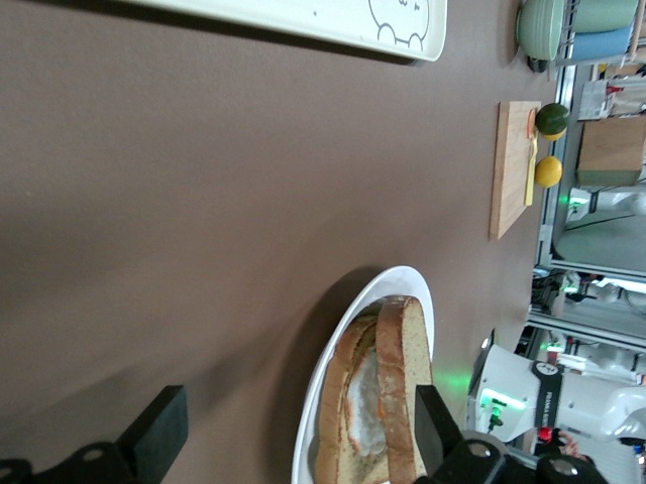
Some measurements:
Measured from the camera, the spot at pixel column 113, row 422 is 16 cm away.
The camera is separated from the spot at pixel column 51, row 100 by 13 cm.
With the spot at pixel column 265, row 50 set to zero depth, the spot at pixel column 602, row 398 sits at 49 cm.
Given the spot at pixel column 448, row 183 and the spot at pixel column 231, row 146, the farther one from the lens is the spot at pixel column 448, row 183.
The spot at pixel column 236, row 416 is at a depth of 22 cm.
